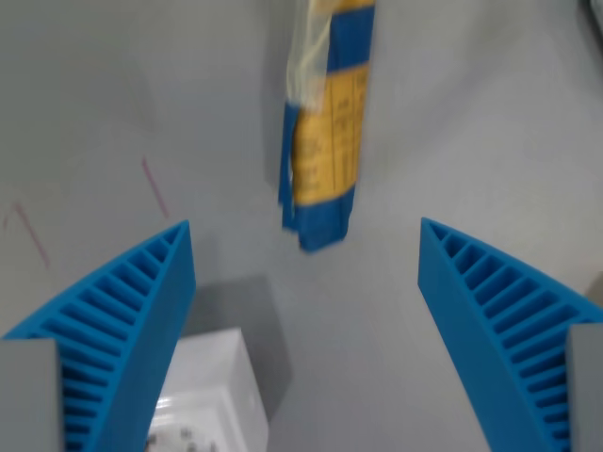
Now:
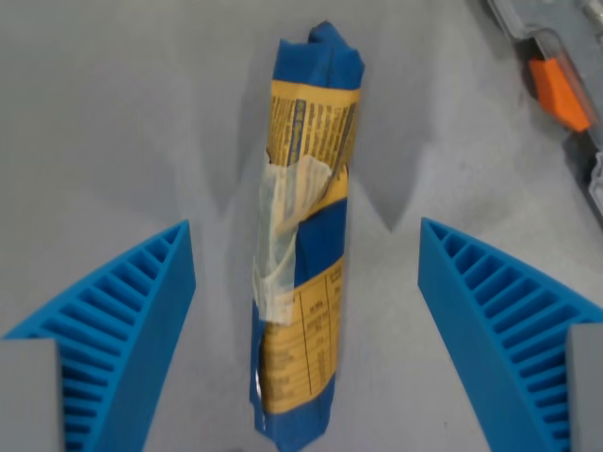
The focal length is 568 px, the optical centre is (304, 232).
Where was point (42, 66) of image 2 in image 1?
out of view
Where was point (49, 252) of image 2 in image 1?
[96, 61]
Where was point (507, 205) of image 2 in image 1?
[519, 28]
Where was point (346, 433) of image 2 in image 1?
[360, 260]
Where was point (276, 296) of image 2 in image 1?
[310, 80]
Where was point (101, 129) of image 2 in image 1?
out of view
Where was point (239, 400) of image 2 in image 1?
[264, 222]
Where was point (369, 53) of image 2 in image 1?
out of view
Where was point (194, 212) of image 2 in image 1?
[232, 24]
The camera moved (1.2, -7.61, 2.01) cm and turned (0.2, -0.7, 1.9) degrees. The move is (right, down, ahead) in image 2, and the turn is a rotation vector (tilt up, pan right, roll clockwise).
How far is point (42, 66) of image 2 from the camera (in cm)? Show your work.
Same point in image 1: out of view, so can't triangulate
Depth ≈ 19.7 cm
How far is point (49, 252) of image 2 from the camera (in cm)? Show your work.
Same point in image 1: (96, 61)
Lens distortion: small
Corrected for the turn = (96, 61) rotated by (-0.2, 0.7, -1.9) degrees = (99, 71)
Shift in y = 71 − 252 = -181 px
Pixels from centre = 71 − 232 = -161 px
Depth = (focal length × move down − pixels from centre × move ahead) / shift = (568 × (-7.61) − (-161) × 2.01) / (-181) = (-4322.48 − (-323.61)) / (-181) = -3998.87 / (-181) = 22.1 cm
